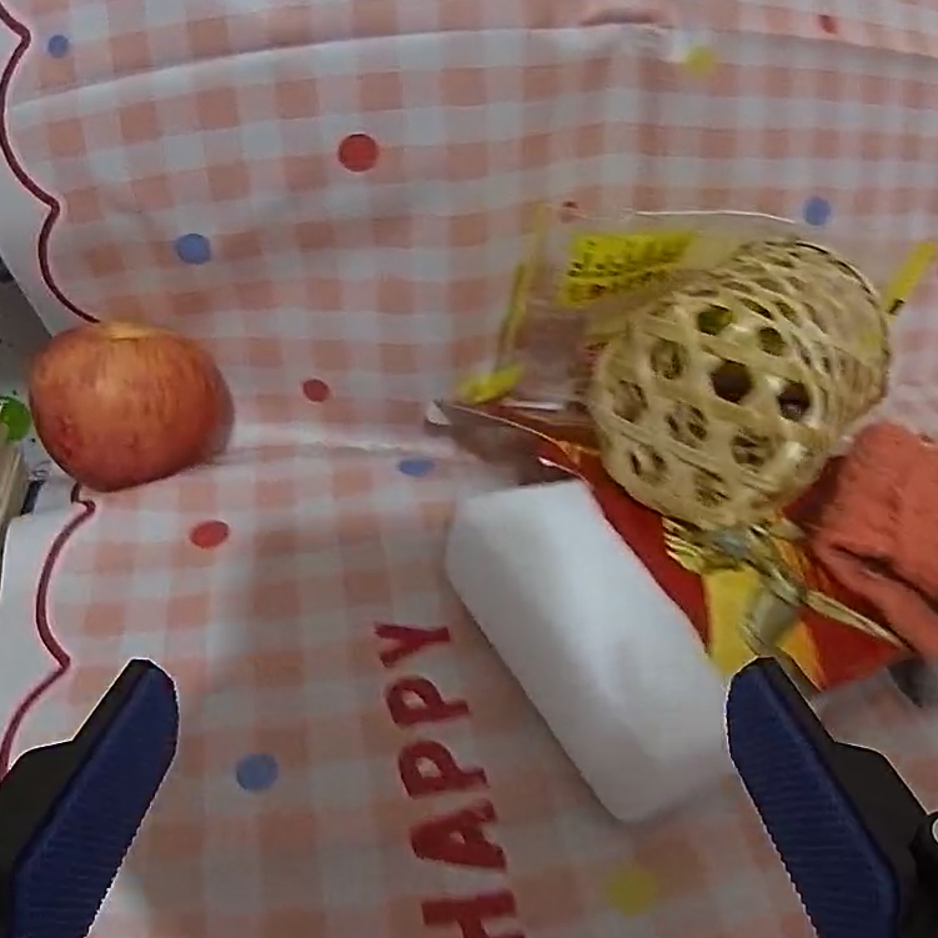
depth from camera, the white foam block seen at <582, 686> vs the apple seen at <124, 401>: closer
Carrying the woven bamboo basket seen at <741, 385> to the apple seen at <124, 401> means a horizontal move to the left in the frame.
In the photo, the white foam block seen at <582, 686> appears, relative to the apple seen at <124, 401>, more to the right.
Moving the woven bamboo basket seen at <741, 385> over to the pink checked cloth seen at <441, 53> requires a horizontal shift in the frame to the left.
